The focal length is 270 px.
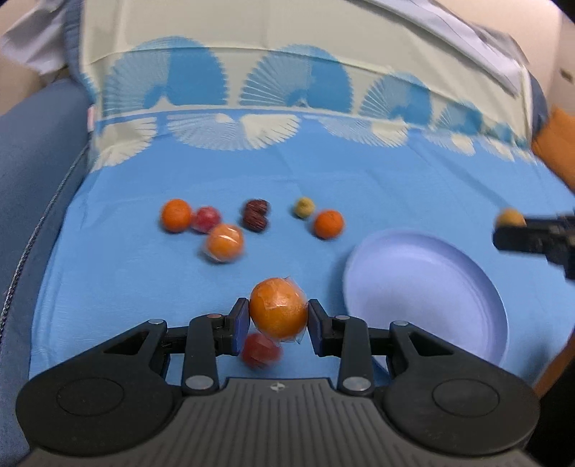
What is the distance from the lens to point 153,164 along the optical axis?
1.310 feet

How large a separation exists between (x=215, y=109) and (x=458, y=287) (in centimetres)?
53.2

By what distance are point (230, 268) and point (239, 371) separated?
0.356ft

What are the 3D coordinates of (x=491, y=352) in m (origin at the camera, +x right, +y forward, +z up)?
(0.219, 0.193, -0.116)

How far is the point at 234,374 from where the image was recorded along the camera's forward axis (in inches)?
7.50

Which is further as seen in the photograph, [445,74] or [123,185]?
[445,74]

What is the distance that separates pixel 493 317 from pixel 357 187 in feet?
0.889

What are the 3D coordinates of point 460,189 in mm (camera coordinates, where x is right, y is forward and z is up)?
(358, 435, 99)

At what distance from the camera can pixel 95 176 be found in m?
0.359

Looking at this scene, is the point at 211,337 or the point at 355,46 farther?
the point at 355,46

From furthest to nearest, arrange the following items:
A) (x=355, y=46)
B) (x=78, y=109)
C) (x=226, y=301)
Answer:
(x=355, y=46) > (x=78, y=109) > (x=226, y=301)

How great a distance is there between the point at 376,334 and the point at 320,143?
17.67 inches

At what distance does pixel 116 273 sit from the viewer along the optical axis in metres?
0.243

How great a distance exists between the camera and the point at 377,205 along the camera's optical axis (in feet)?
1.211

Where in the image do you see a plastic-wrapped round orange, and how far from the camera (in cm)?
(278, 307), 13.9 cm

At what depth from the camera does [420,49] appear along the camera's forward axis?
0.519 meters

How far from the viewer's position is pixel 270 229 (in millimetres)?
317

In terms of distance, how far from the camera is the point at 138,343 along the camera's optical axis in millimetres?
81
